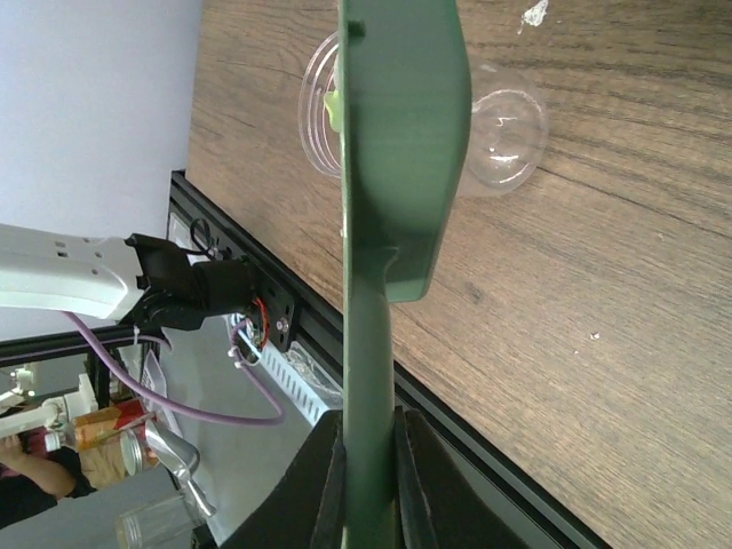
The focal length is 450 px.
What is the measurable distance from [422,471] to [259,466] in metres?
0.564

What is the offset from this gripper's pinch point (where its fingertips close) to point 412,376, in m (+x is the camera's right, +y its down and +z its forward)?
(0.037, 0.047, 0.261)

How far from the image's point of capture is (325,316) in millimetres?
432

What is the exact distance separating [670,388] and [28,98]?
2.403 feet

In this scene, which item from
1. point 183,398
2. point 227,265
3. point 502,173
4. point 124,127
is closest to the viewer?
point 502,173

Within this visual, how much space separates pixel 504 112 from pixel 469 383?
7.12 inches

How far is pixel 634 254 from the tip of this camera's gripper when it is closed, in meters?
0.195

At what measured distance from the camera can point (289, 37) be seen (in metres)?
0.437

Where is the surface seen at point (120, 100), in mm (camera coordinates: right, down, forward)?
(-346, -248, 630)

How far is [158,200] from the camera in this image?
731 millimetres

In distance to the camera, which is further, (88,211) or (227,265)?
(88,211)

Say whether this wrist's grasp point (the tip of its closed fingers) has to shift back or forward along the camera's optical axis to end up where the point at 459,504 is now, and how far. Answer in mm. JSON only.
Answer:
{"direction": "back", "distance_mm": 37}

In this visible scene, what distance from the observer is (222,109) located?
560mm

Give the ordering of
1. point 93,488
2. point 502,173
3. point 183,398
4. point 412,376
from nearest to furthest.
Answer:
point 502,173
point 412,376
point 183,398
point 93,488

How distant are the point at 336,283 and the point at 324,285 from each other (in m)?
0.020

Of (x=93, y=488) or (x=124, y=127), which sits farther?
(x=93, y=488)

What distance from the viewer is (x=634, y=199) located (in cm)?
22.4

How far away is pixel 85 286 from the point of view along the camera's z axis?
371 millimetres

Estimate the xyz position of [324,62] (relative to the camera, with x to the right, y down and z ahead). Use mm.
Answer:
(-35, -187, 392)

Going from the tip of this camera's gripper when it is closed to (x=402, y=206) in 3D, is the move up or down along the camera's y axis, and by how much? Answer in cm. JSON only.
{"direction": "up", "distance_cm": 4.8}

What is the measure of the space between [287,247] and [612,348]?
1.069 ft

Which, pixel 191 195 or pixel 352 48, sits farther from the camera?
pixel 191 195

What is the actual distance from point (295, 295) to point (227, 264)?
96 mm

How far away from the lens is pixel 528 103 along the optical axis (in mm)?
261

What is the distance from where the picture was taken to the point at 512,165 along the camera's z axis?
0.272 metres

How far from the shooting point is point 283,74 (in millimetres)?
453

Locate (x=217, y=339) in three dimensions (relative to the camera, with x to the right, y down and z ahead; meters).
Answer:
(-0.208, 0.092, 0.635)
